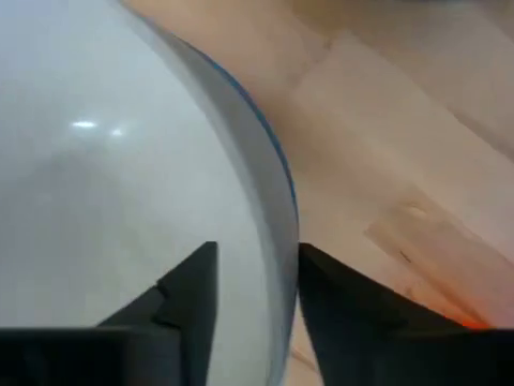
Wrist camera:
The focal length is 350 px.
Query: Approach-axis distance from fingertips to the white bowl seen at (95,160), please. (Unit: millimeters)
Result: 49
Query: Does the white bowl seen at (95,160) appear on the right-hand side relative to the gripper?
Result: No.
